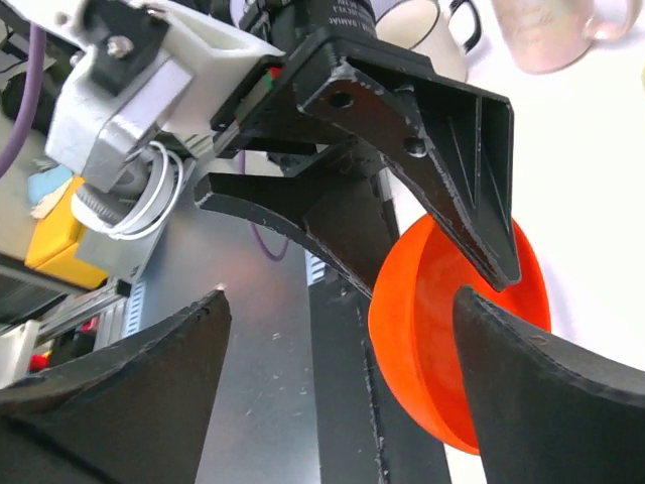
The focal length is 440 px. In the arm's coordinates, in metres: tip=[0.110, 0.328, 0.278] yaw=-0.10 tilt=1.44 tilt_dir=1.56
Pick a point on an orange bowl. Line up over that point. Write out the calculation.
Orange bowl: pixel (407, 353)
Spot straight below the gripper: (396, 332)
Offset right in the image ≈ 0.004 m
Offset up in the image ≈ -0.010 m
Image right, in the arm's axes = (cos(yaw), sin(yaw)) = (cos(-0.10), sin(-0.10)) = (0.995, -0.100)
Image up, in the arm's axes = (-sin(yaw), cos(yaw)) = (0.100, 0.995)
Move = offset right × image right + offset up × image up = 0.004 × (0.995, -0.100) + (-0.010) × (0.100, 0.995) = (0.003, -0.010) m
Goal = tip + move = (0.110, 0.328) + (0.003, -0.010) = (0.113, 0.318) m
Length of the move = √(0.003² + (-0.010)²) = 0.010 m
Lined up before moving (within 0.02 m)? 0.010 < 0.02, so yes
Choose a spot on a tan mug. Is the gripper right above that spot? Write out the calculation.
Tan mug: pixel (552, 29)
Spot straight below the gripper: (396, 332)
Offset right in the image ≈ 0.105 m
Offset up in the image ≈ 0.322 m
Image right, in the arm's axes = (cos(yaw), sin(yaw)) = (cos(-0.10), sin(-0.10)) = (0.995, -0.100)
Image up, in the arm's axes = (-sin(yaw), cos(yaw)) = (0.100, 0.995)
Move = offset right × image right + offset up × image up = 0.105 × (0.995, -0.100) + 0.322 × (0.100, 0.995) = (0.137, 0.310) m
Goal = tip + move = (0.110, 0.328) + (0.137, 0.310) = (0.247, 0.638) m
Length of the move = √(0.137² + 0.310²) = 0.339 m
Lined up (within 0.02 m)? 0.339 ≥ 0.02, so no
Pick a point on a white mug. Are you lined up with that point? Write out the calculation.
White mug: pixel (413, 25)
Spot straight below the gripper: (396, 332)
Offset right in the image ≈ -0.016 m, after correcting for the viewing angle (in raw pixels, the point is right of the landing spot)
Offset up in the image ≈ 0.379 m
Image right, in the arm's axes = (cos(yaw), sin(yaw)) = (cos(-0.10), sin(-0.10)) = (0.995, -0.100)
Image up, in the arm's axes = (-sin(yaw), cos(yaw)) = (0.100, 0.995)
Move = offset right × image right + offset up × image up = -0.016 × (0.995, -0.100) + 0.379 × (0.100, 0.995) = (0.022, 0.379) m
Goal = tip + move = (0.110, 0.328) + (0.022, 0.379) = (0.132, 0.707) m
Length of the move = √(0.022² + 0.379²) = 0.380 m
Lined up (within 0.02 m)? 0.380 ≥ 0.02, so no
